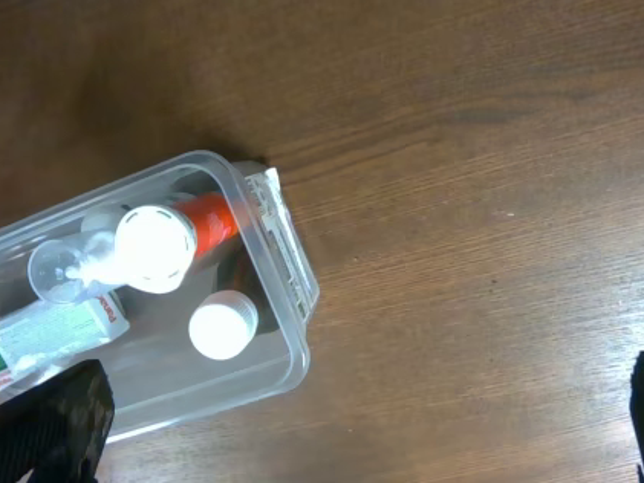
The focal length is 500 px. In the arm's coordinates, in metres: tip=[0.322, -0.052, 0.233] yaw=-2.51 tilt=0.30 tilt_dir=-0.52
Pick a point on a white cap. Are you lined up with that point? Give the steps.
White cap: at (225, 317)
Where the gripper would land: (400, 202)
Error right in the image ≈ -0.079 m
Error up in the image ≈ -0.042 m
Image right, in the arm's axes = (cos(yaw), sin(yaw)) = (cos(-2.51), sin(-2.51)) = (-0.807, -0.590)
Image up, in the arm's axes = (-sin(yaw), cos(yaw)) = (0.590, -0.807)
Move = error right · image right + error up · image up = -0.079 · (-0.807, -0.590) + (-0.042) · (0.590, -0.807) = (0.039, 0.081) m
Target = tip + move = (0.322, -0.052) + (0.039, 0.081) = (0.361, 0.029) m
Distance to move = √(0.039² + 0.081²) = 0.090 m
Lined up (within 0.02 m)? 0.090 ≥ 0.02, so no
